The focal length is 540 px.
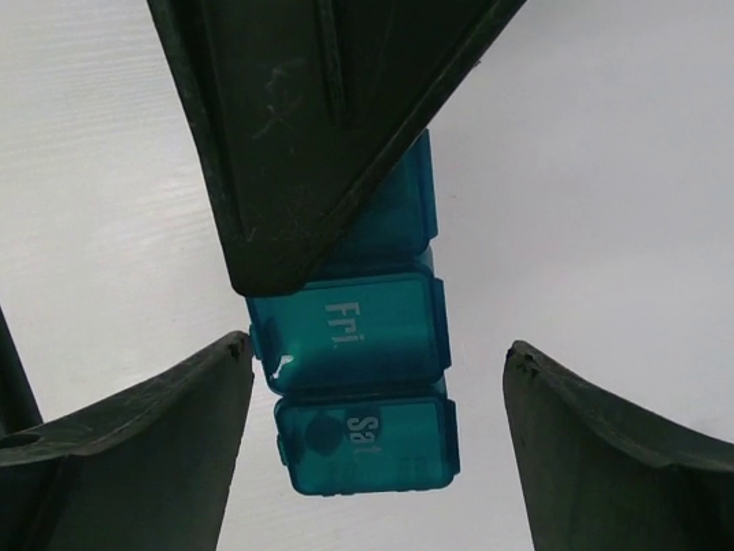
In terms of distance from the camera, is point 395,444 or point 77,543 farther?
point 395,444

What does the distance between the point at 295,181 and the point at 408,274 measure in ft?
0.090

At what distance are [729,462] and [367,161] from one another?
0.065m

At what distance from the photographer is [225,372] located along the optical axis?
126mm

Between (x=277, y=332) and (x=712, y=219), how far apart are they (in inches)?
13.86

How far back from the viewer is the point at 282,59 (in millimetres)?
82

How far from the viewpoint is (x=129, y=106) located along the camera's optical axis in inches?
11.13

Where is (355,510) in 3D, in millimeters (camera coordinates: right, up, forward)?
(-7, -152, 343)

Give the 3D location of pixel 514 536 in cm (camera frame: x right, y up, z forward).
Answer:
(10.3, -18.2, 36.7)

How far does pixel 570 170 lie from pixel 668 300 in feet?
0.385

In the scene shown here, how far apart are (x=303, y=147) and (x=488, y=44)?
0.032 metres

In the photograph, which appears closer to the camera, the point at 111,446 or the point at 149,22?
the point at 111,446

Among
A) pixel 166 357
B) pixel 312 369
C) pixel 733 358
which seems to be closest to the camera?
pixel 312 369

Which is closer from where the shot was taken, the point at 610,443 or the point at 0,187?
the point at 610,443

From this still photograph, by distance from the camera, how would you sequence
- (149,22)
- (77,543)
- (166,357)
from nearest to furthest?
(77,543)
(149,22)
(166,357)

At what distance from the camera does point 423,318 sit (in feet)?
0.341

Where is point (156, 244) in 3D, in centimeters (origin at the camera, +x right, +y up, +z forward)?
(-11.5, 1.7, 29.7)

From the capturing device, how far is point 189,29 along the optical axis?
0.080 meters

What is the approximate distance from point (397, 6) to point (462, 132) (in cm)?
24.5

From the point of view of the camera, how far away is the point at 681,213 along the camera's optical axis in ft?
1.133

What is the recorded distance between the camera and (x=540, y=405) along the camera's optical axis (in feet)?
0.367

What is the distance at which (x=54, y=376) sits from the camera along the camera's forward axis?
300 mm

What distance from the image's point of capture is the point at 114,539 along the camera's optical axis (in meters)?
0.077
